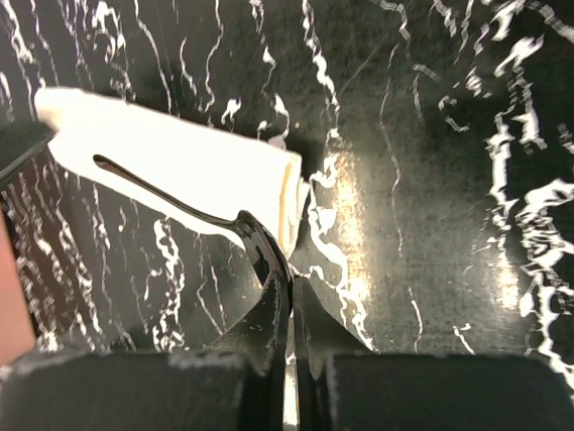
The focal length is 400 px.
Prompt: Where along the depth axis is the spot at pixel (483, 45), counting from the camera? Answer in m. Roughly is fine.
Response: 0.21 metres

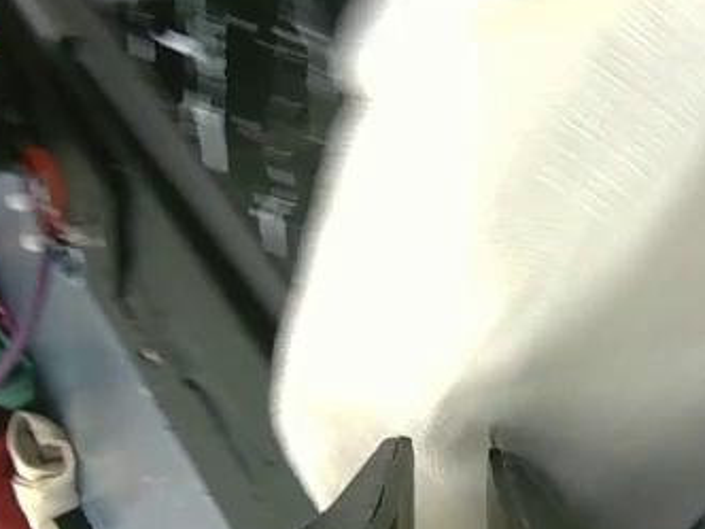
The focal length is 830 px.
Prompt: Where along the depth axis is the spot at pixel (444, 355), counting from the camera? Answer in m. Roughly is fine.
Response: 0.16 metres

